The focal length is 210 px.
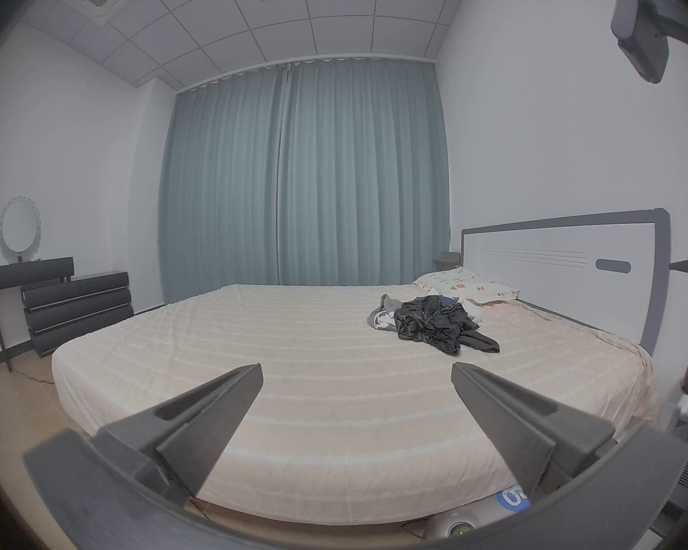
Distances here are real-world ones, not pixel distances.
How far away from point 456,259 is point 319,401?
167.3 cm

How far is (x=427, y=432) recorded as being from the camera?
0.30 meters

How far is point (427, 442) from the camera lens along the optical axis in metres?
0.28

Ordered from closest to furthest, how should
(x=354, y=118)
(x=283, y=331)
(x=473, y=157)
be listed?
1. (x=283, y=331)
2. (x=473, y=157)
3. (x=354, y=118)

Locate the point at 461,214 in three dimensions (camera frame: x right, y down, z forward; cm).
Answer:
(103.7, -53.4, 162.4)

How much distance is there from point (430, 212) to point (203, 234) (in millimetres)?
2424

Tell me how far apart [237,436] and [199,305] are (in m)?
1.02

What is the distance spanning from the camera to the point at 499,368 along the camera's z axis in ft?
1.45

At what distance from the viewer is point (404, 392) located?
42.0cm

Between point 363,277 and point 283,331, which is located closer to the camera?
point 283,331

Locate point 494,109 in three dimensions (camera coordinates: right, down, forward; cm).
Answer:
(100.1, -110.3, 92.7)

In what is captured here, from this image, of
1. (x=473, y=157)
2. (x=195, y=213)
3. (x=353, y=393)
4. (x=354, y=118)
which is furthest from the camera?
(x=195, y=213)

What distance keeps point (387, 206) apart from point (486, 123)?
3.641 ft

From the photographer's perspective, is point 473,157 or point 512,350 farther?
point 473,157

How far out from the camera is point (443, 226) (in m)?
1.90

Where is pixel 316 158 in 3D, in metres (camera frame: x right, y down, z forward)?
(-0.284, -1.136, 1.854)

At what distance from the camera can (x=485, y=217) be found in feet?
4.13

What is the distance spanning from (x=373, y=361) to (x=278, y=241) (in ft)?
5.53

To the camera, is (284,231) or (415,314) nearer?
(415,314)

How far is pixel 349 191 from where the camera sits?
1883 mm

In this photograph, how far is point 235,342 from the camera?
2.169 feet

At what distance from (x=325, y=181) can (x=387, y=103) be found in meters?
1.10

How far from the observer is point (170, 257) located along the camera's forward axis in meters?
2.09
